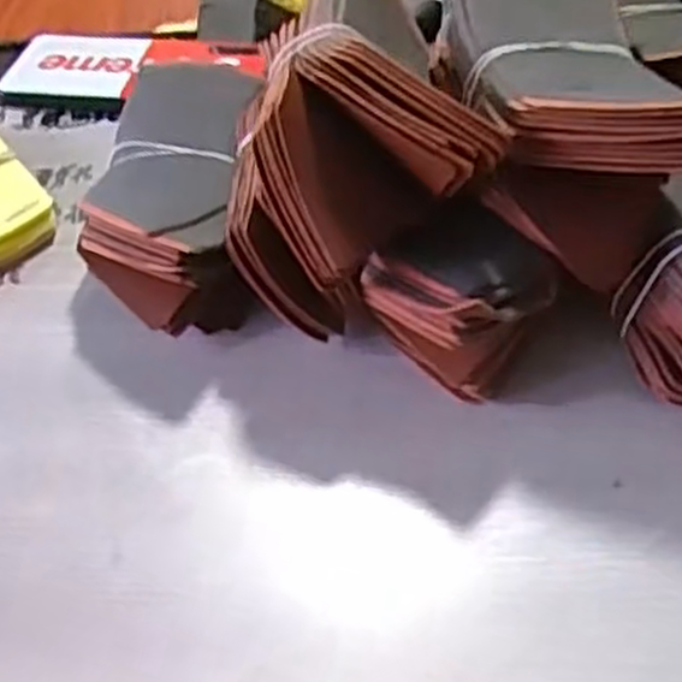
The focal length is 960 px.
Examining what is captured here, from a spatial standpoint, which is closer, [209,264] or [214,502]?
[214,502]

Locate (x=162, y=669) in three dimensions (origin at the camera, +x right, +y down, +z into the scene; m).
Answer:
(-0.066, 0.122, 0.345)

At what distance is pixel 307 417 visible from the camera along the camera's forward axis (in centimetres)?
42.2

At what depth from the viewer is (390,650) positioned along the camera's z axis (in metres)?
0.348

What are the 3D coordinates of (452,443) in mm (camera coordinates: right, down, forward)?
(48, 44, 413)

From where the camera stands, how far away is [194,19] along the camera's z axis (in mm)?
662

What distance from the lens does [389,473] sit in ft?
1.326

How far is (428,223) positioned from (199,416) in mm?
129

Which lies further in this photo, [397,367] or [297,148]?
[397,367]

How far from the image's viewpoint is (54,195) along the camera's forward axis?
0.524 m

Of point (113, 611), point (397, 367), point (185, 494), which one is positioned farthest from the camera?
point (397, 367)

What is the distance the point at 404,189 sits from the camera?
0.403 m

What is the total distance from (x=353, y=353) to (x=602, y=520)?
13.2 cm

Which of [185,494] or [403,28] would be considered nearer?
[185,494]

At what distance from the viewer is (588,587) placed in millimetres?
367

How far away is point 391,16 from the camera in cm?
46.4

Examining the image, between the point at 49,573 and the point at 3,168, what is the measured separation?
243 mm

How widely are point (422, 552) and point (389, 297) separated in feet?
0.348

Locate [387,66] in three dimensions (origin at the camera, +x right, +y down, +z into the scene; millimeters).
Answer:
(17, -100, 364)

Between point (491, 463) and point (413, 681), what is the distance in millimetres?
104

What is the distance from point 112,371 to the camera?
0.438 metres

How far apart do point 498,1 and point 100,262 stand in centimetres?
21.2

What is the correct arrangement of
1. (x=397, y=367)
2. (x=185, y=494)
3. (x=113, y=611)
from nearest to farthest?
(x=113, y=611)
(x=185, y=494)
(x=397, y=367)
